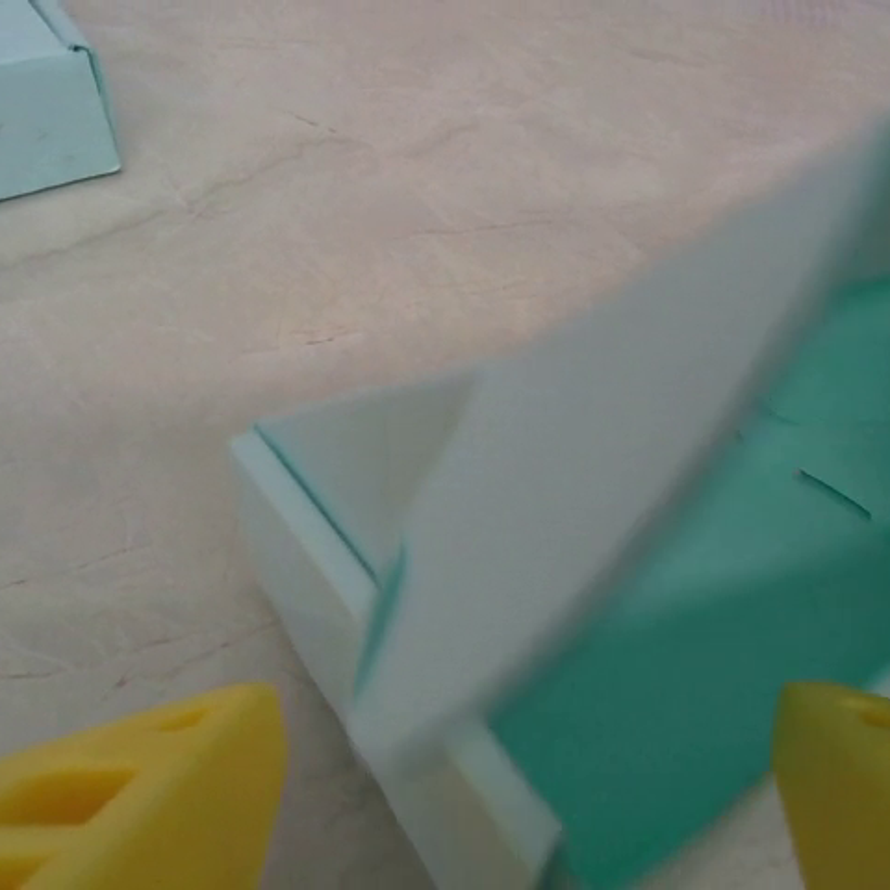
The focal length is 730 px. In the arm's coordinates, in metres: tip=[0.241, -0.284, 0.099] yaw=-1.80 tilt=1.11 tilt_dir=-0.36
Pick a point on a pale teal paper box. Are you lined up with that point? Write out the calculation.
Pale teal paper box: at (23, 101)
Spot straight below the gripper: (434, 830)
Error right in the image ≈ -0.139 m
Error up in the image ≈ 0.184 m
Image right, in the arm's axes = (cos(yaw), sin(yaw)) = (cos(-1.80), sin(-1.80)) = (-0.227, -0.974)
Image up, in the arm's axes = (-sin(yaw), cos(yaw)) = (0.974, -0.227)
Move = error right · image right + error up · image up = -0.139 · (-0.227, -0.974) + 0.184 · (0.974, -0.227) = (0.211, 0.094) m
Goal = tip + move = (0.241, -0.284) + (0.211, 0.094) = (0.452, -0.190) m
Distance to move = √(0.211² + 0.094²) = 0.231 m
Lined up (within 0.02 m)? 0.231 ≥ 0.02, so no
